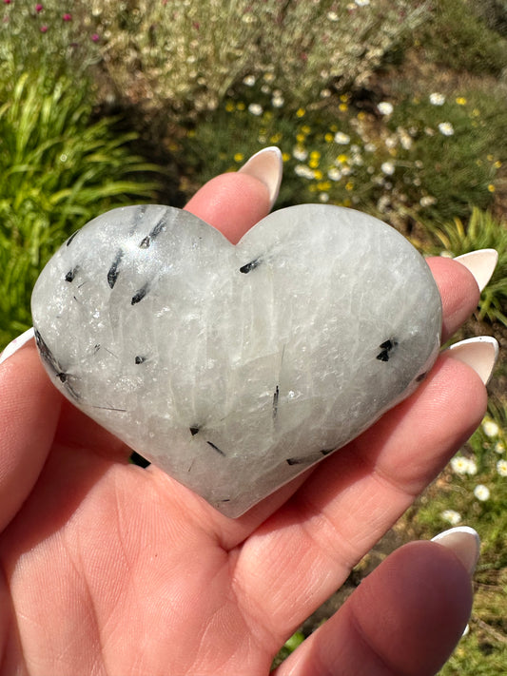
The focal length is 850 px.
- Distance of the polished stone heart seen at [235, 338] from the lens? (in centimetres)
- approximately 15.1 centimetres
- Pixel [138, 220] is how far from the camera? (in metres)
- approximately 0.152 metres
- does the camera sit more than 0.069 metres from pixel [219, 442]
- yep
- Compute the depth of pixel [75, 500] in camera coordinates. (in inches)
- approximately 6.5 inches
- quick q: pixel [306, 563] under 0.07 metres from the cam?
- nope
